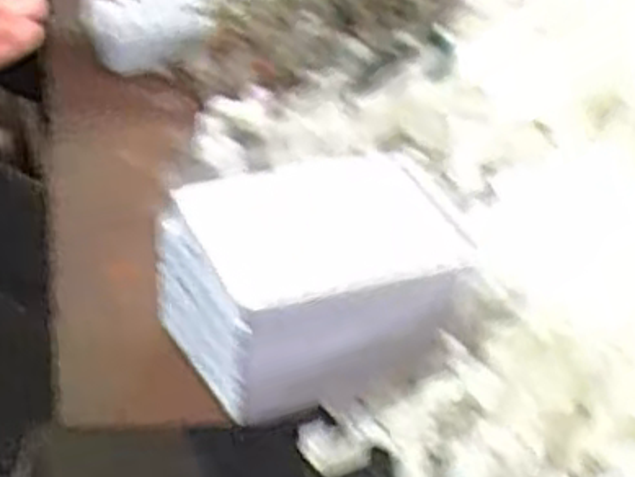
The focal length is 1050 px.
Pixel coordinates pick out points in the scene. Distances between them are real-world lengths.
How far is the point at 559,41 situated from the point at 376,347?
1.578 feet

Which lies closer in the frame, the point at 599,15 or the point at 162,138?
the point at 162,138

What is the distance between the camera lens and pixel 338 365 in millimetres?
509

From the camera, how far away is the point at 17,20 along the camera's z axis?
84.2 cm

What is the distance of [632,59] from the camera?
0.95 meters

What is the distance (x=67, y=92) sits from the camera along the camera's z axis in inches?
37.34

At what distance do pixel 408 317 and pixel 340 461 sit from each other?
3.21 inches

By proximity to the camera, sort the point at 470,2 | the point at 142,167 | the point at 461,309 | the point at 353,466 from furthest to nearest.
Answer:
the point at 470,2 > the point at 142,167 > the point at 461,309 > the point at 353,466

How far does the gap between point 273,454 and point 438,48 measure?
412 millimetres

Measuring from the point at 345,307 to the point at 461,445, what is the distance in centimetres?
8.5

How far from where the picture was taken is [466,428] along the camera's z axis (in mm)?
494

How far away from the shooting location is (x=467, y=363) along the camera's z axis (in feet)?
1.64

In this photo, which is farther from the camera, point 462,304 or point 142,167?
point 142,167

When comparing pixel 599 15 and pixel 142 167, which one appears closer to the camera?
pixel 142 167

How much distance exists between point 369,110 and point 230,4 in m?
0.28

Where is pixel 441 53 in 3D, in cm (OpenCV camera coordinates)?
(9.3, -13.8, 79.0)

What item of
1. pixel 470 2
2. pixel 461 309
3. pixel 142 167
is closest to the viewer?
pixel 461 309

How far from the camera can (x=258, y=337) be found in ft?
1.55

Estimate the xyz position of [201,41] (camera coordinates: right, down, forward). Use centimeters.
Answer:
(-10.0, -17.0, 91.2)

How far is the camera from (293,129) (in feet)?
2.52

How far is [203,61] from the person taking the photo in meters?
0.91

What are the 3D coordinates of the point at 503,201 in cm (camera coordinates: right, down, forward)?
(11.7, -2.3, 66.3)

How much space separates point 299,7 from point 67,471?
1.918ft
